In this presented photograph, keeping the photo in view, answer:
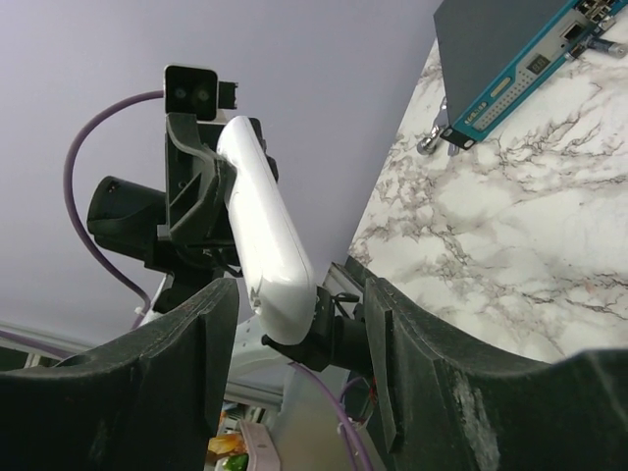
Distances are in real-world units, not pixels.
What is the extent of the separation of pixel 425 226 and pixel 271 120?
0.360 m

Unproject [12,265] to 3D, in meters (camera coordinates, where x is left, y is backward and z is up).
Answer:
(0.534, -0.668, -0.049)

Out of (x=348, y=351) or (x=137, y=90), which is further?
(x=137, y=90)

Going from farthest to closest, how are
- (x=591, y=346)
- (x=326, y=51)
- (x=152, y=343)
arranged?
(x=326, y=51), (x=591, y=346), (x=152, y=343)

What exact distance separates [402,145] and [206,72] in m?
0.420

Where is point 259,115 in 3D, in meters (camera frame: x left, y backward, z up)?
(0.103, -0.696, 0.221)

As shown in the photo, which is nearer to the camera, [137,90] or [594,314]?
[594,314]

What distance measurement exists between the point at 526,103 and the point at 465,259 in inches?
6.89

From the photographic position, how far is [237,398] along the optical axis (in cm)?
76.8

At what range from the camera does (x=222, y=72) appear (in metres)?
0.669

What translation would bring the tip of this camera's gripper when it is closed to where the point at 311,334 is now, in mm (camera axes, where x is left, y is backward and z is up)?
(0, -279, -87)

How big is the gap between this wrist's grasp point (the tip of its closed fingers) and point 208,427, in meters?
0.059

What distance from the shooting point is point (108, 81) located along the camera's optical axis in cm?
63.7

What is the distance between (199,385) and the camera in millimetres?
99

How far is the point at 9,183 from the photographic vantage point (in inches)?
25.22

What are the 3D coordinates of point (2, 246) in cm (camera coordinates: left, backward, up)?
(54.4, -65.9, -1.6)

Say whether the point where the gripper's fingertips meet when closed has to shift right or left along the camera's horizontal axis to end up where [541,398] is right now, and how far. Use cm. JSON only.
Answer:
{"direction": "right", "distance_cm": 3.0}

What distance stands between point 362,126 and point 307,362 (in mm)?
465

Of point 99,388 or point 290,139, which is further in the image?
point 290,139

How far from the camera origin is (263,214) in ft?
0.566

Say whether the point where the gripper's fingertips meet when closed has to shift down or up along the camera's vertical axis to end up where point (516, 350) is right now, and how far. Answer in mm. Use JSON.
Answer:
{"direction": "down", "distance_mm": 72}

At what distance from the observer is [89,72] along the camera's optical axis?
630mm

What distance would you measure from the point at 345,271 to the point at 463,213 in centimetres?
32.1

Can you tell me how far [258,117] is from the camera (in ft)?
2.282

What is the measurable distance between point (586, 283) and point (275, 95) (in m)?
0.575

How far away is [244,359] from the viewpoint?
47.7 centimetres

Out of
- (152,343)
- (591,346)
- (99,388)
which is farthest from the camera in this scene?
(591,346)
